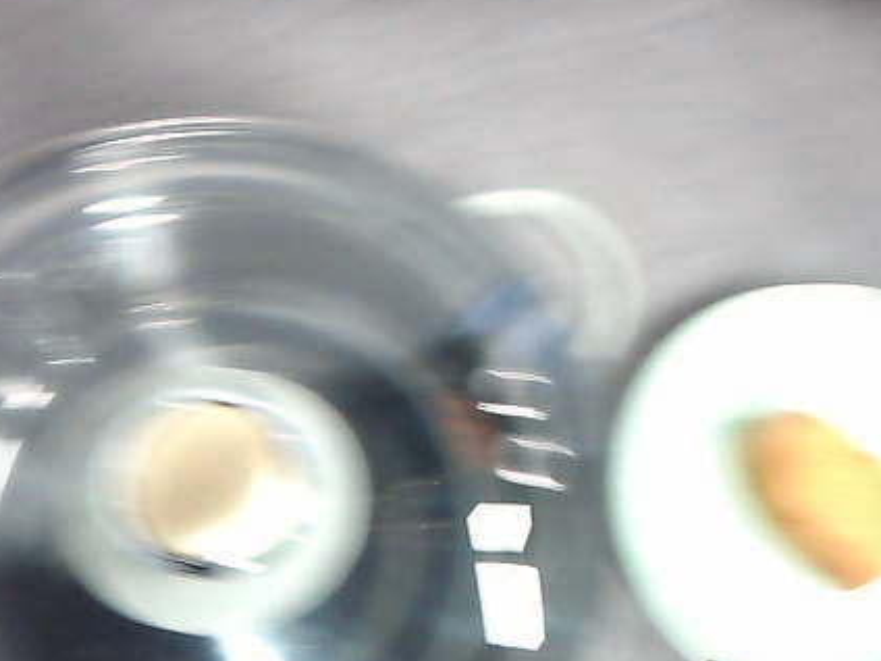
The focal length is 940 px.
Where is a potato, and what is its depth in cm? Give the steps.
Pixel: (823, 499)
Edge pixels: (780, 534), (865, 449)
Size in the image = √((865 − 780)² + (534 − 449)²) = 120 px
Real size ≈ 5.3 cm
Depth = focal length × real size / size in the image = 940 × 5.3 / 120 = 41.5 cm
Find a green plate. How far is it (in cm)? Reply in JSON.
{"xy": [688, 447], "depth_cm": 46.2}
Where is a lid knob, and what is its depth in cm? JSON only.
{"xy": [200, 491], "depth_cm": 22.5}
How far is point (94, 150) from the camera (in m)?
0.285
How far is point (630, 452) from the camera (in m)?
0.455
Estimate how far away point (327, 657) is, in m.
0.384
